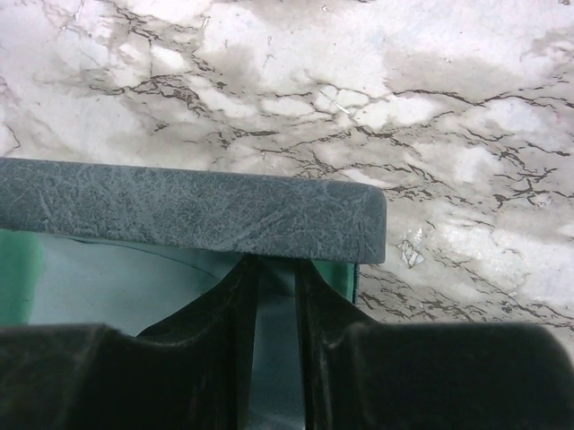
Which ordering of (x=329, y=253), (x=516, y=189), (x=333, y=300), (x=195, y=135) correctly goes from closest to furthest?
(x=329, y=253), (x=333, y=300), (x=516, y=189), (x=195, y=135)

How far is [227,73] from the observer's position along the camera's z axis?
16.9cm

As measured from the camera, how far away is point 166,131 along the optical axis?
17.2 cm

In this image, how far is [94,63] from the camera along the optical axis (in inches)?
7.19

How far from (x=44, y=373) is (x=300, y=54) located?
0.161 m

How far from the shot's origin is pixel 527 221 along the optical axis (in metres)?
0.140

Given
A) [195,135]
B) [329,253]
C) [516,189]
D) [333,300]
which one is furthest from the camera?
[195,135]

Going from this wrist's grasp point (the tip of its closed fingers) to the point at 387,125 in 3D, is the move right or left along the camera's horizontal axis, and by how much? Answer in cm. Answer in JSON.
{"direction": "right", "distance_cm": 4.9}

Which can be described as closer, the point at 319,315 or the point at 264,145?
the point at 319,315

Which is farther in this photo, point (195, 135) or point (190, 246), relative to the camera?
point (195, 135)

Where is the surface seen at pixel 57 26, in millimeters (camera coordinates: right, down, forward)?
(-126, -104, 189)

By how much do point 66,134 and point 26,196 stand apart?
4.97 inches

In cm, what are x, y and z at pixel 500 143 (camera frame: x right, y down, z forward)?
(8.7, -3.1, 14.4)

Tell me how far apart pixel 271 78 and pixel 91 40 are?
102mm

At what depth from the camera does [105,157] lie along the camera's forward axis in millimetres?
177

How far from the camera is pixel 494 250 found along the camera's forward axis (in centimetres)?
14.2

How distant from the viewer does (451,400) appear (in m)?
0.029

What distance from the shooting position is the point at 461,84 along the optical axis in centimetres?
14.9

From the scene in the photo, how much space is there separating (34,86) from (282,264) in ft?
0.552

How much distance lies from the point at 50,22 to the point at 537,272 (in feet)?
0.878

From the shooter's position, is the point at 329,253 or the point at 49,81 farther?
the point at 49,81

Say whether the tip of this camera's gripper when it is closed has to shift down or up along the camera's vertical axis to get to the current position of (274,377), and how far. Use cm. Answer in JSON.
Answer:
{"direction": "down", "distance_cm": 4.7}

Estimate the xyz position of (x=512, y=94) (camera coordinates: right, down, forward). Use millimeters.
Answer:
(93, -51, 145)

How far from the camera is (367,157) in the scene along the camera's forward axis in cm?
15.4

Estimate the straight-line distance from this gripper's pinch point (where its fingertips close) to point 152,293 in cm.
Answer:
5.5

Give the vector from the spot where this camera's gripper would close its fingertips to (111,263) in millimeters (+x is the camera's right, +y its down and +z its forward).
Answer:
(-73, 1, 6)

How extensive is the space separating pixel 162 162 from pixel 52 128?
6.8cm
